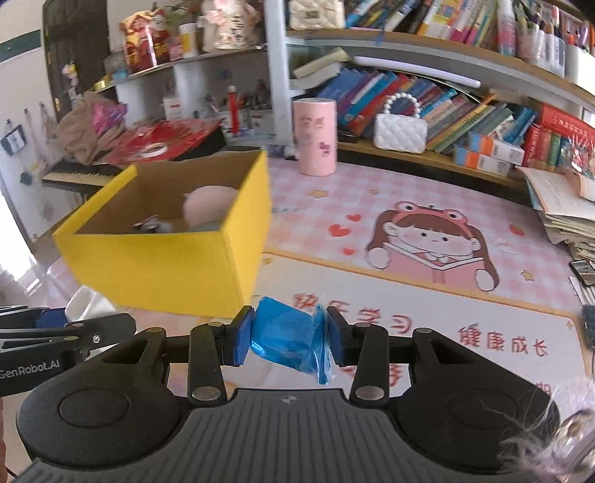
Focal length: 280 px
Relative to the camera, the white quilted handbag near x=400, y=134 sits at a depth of 57 cm.
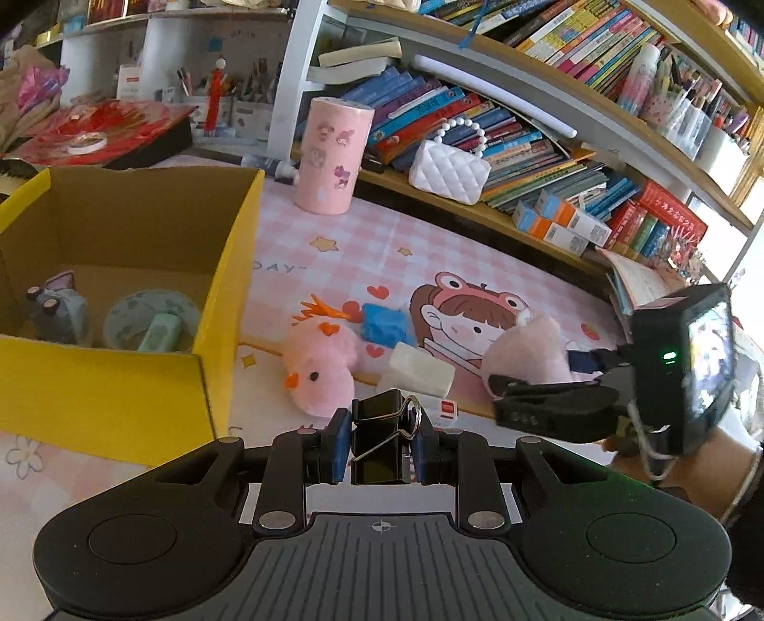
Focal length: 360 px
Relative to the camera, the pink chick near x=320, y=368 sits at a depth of 24 cm.
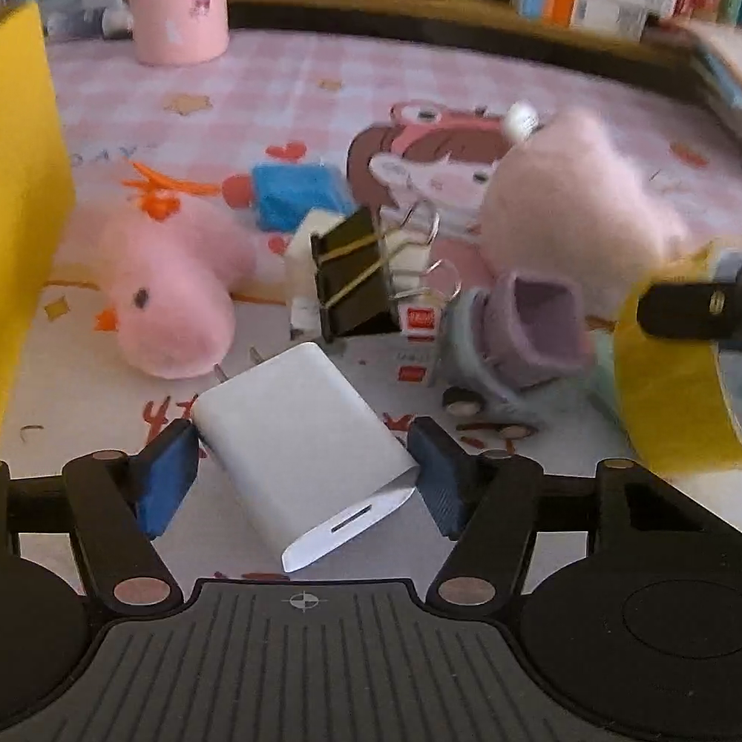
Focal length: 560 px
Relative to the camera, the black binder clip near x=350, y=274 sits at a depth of 19 cm.
